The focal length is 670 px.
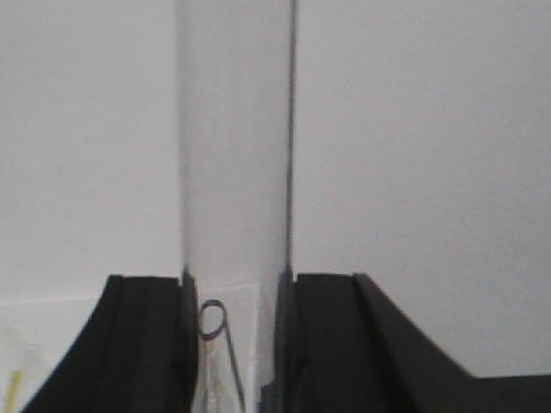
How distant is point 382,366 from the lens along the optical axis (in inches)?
3.57

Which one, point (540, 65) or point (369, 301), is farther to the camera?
point (540, 65)

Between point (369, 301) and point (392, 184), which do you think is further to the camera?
point (392, 184)

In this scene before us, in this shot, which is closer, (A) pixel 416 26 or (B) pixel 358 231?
(A) pixel 416 26

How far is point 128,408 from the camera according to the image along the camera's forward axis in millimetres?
80

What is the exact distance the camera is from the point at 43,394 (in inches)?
3.20

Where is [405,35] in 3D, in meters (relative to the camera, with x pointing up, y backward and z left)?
(0.163, -0.636, -0.124)

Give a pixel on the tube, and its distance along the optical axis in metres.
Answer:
(235, 141), 0.105 metres

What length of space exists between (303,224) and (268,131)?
574 mm

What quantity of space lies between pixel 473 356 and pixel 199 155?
0.651 metres

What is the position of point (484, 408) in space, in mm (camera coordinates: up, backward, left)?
(-22, -80, -23)

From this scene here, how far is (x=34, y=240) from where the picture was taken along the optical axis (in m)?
0.695

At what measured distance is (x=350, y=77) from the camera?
0.646m

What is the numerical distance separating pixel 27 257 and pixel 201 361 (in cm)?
64.2

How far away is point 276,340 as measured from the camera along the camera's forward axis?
103 mm

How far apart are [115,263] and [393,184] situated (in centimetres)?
29.4

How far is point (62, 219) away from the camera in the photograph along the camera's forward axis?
688 mm

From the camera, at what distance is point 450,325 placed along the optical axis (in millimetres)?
697
